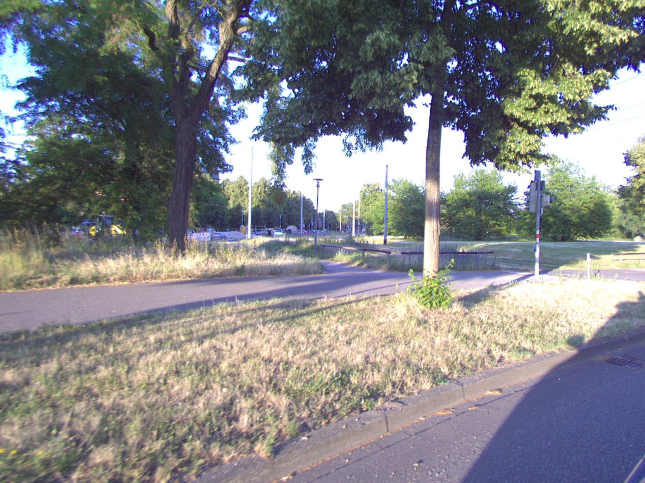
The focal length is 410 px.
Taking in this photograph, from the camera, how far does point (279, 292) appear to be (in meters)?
9.21

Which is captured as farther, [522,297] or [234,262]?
[234,262]

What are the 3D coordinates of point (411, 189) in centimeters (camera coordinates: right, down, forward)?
(1180, -668, 5377)

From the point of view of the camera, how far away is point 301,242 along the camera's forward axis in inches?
1105

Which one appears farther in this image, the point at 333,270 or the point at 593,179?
the point at 593,179

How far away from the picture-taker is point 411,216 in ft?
178

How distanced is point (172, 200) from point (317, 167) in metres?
5.39

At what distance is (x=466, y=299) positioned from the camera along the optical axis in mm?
8458

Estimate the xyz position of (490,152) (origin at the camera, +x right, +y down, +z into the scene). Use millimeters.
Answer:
(3546, -1798, 8480)

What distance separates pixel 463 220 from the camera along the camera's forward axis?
2022 inches

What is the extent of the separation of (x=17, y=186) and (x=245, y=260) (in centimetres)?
1305

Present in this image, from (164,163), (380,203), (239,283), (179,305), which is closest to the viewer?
(179,305)

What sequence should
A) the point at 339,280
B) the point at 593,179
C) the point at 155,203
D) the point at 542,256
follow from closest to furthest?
the point at 339,280 → the point at 155,203 → the point at 542,256 → the point at 593,179

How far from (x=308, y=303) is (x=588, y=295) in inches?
246

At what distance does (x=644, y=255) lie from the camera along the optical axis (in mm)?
22975

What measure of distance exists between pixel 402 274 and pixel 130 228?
13549 millimetres

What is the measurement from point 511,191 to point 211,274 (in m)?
47.1

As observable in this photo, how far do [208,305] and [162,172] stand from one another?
13333 millimetres

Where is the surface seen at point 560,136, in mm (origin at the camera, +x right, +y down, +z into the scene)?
(4995, -2123, 8381)

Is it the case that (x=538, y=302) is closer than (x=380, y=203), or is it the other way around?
(x=538, y=302)

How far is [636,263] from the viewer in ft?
63.6

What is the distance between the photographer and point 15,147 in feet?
60.5

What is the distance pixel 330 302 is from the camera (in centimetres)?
799
